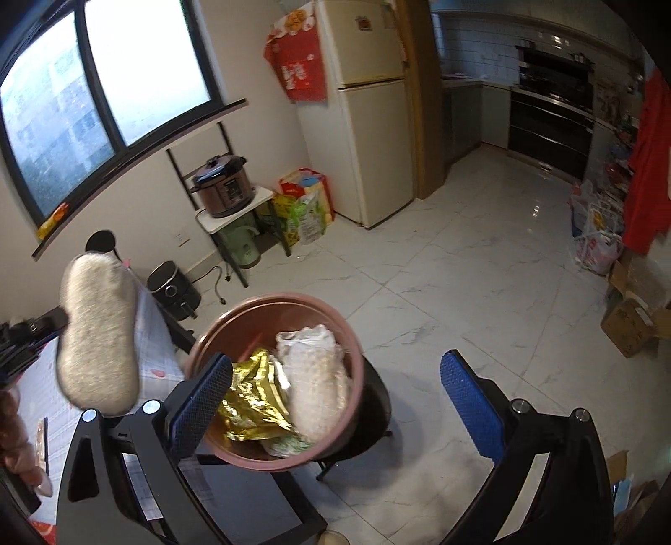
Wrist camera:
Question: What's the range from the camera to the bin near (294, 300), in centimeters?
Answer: 38.3 centimeters

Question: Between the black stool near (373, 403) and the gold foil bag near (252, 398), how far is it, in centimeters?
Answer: 27.8 centimeters

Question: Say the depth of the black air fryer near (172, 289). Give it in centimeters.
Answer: 125.1 centimeters

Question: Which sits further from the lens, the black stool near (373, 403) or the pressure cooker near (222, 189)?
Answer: the pressure cooker

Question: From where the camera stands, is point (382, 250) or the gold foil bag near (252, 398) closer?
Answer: the gold foil bag near (252, 398)

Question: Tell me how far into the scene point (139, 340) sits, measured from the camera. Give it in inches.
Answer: 13.8 inches

